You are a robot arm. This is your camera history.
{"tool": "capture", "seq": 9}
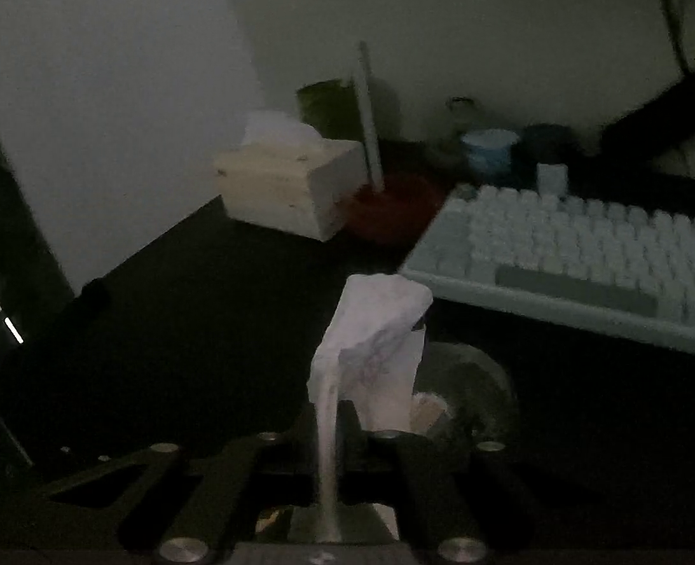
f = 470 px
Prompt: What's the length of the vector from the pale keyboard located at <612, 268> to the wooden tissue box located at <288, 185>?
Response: I'd say 11.3 inches.

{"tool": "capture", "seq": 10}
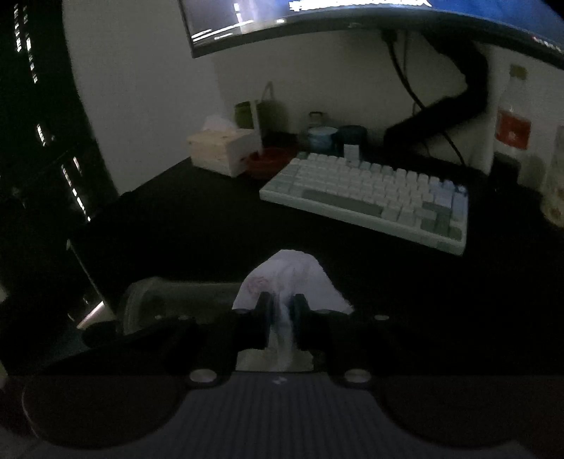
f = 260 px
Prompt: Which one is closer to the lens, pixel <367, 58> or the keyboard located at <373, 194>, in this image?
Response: The keyboard located at <373, 194> is nearer.

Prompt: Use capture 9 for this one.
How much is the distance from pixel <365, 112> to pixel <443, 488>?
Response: roughly 14.8 inches

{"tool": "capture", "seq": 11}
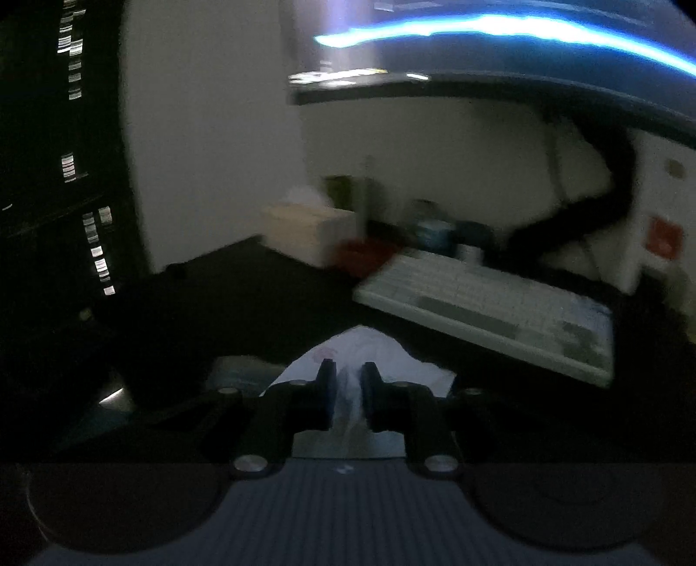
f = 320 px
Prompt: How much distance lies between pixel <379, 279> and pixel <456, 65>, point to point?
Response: Estimated: 10.7 inches.

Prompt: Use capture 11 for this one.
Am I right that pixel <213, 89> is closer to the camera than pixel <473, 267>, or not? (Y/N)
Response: N

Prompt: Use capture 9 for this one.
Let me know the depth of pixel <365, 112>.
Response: The depth is 15.7 inches.

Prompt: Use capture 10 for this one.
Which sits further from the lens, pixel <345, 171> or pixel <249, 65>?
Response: Pixel <249, 65>, by depth.

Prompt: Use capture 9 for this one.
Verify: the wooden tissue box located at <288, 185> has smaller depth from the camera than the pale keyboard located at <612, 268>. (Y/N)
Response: N

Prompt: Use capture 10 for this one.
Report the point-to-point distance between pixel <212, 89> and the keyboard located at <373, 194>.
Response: That's roughly 25.9 inches.

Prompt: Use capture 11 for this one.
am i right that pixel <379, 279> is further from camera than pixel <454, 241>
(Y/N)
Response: N

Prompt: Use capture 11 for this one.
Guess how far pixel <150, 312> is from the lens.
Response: The depth is 15.3 inches.

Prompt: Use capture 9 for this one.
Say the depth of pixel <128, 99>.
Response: Roughly 31.6 inches.

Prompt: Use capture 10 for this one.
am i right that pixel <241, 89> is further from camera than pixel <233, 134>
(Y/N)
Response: Y

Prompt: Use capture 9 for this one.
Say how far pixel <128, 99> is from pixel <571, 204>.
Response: My estimate is 31.4 inches.

